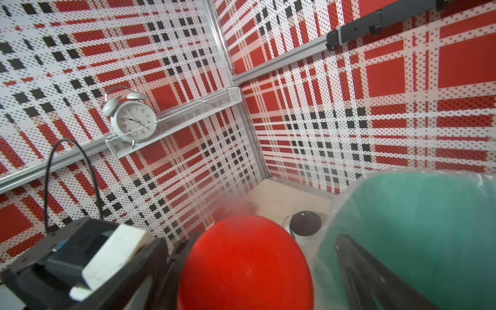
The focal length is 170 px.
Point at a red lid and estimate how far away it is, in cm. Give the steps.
Location: (245, 269)
Edge pixels: (185, 262), (306, 262)
Apparent size = 306 − 185 = 121 px
Actual size ≈ 5.8 cm
Depth = focal length × actual size ÷ apparent size = 170 × 5.8 ÷ 121 = 8.1 cm
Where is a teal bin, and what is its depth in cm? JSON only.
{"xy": [419, 217], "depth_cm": 23.9}
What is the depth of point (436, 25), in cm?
29.9
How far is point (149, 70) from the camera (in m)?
0.588
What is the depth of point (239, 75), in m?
0.695
